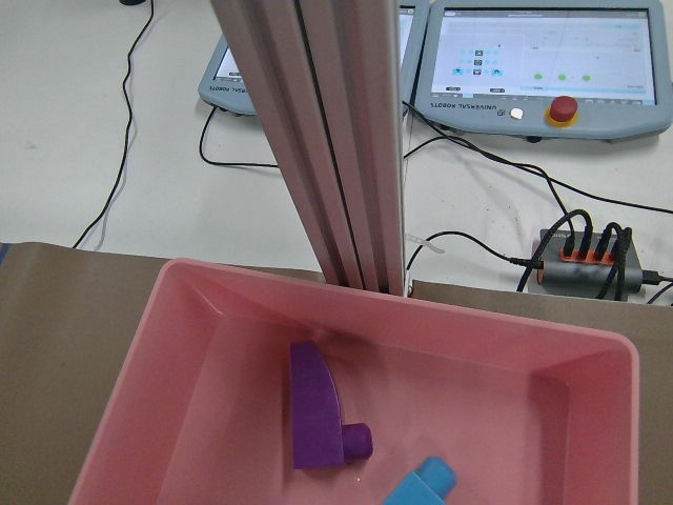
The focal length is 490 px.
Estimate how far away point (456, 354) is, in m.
0.39
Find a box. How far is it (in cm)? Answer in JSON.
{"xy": [522, 402], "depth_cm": 37.9}
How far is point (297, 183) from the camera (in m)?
0.26
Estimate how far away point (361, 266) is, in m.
0.35
